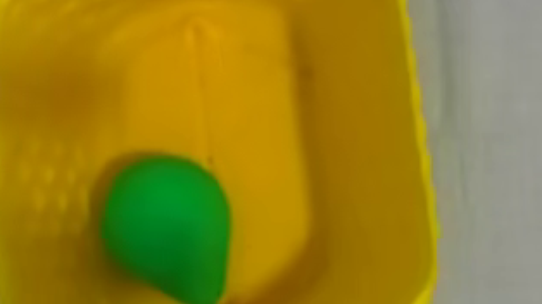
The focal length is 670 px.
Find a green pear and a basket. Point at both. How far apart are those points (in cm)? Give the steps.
Green pear: pixel (164, 211), depth ~ 35.9 cm
Basket: pixel (197, 25), depth ~ 37.7 cm
Difference in the image plane ~ 11.1 cm
Depth difference = 37.7 - 35.9 = 1.8 cm
Total distance = sqrt(difference in the image plane**2 + depth difference**2) = sqrt(11.1**2 + 1.8**2) = 11.2 cm
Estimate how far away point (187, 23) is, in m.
0.377
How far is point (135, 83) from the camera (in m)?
0.380
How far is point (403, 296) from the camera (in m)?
0.283
